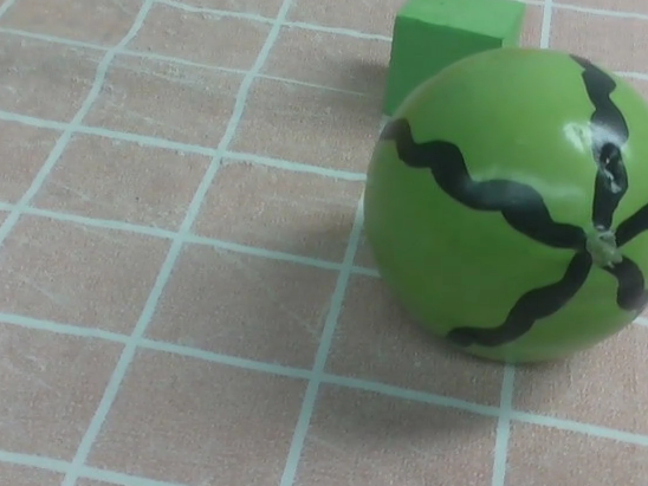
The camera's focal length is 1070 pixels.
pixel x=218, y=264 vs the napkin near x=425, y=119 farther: Can't see any napkin.
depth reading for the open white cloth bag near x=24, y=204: No open white cloth bag visible.
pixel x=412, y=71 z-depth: 33.7 centimeters.
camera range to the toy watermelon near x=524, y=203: 23.1 centimeters.
